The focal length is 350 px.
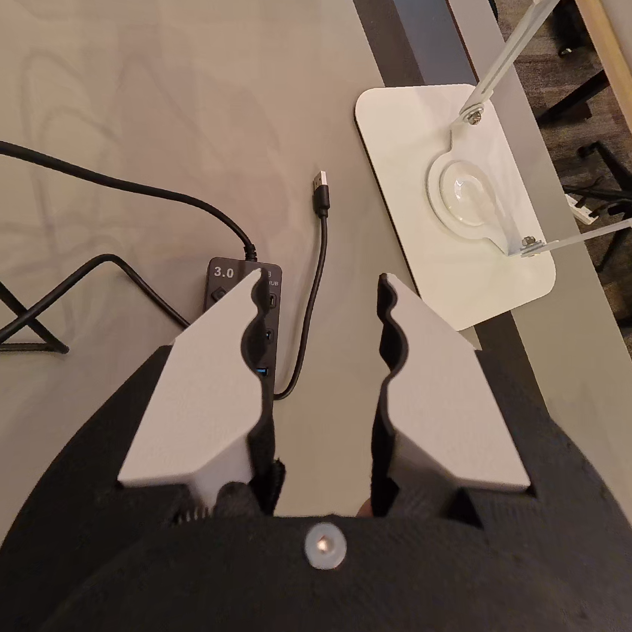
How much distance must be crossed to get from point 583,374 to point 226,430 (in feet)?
1.28

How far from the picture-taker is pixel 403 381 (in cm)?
8.2

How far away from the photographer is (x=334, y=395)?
0.830ft

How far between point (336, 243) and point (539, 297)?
0.21 metres

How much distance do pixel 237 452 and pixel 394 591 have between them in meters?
0.04

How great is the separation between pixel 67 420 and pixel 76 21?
10.34 inches

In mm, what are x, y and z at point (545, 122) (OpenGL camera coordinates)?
(1096, 923, -1589)

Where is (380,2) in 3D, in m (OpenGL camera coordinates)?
(0.064, 0.305, -0.326)

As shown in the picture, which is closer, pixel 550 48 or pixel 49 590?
pixel 49 590

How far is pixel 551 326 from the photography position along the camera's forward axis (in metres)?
0.33

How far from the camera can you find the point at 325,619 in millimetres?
44

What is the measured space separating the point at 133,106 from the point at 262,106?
0.09 metres

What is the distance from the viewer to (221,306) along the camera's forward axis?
0.11 metres

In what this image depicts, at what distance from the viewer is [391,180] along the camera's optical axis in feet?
0.96

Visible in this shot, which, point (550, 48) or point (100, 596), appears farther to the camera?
point (550, 48)

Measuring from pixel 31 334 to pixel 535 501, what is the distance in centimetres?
24.6

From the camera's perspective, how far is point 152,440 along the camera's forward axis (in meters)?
0.07

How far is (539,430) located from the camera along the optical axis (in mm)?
71

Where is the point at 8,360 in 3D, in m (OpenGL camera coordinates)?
(-0.170, -0.024, -0.197)

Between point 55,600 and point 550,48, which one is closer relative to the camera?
point 55,600

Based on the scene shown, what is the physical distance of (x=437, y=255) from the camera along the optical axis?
29.7cm
